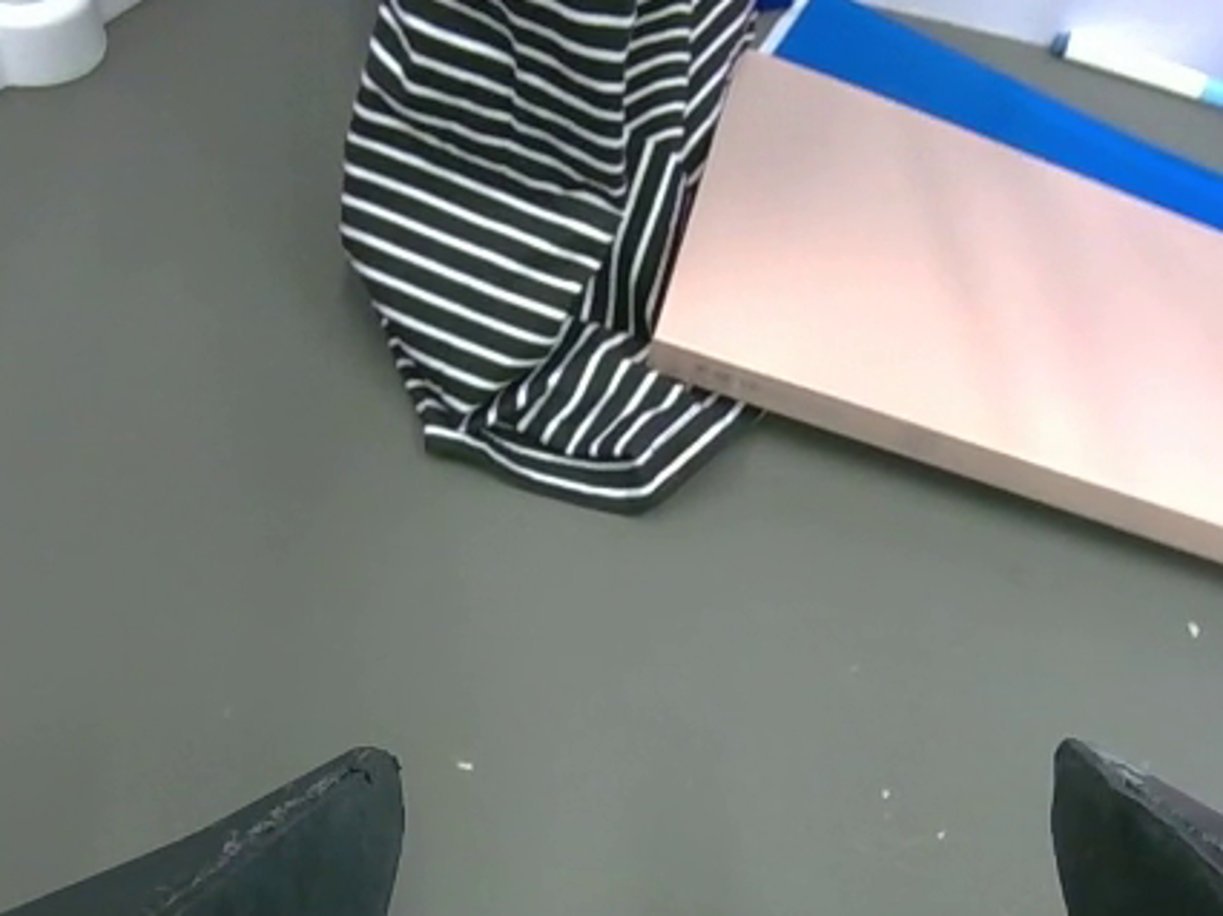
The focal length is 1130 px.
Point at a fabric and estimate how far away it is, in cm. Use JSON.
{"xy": [544, 78], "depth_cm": 31.2}
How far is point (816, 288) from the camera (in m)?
0.41
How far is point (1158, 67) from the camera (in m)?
0.65
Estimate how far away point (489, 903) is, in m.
0.30
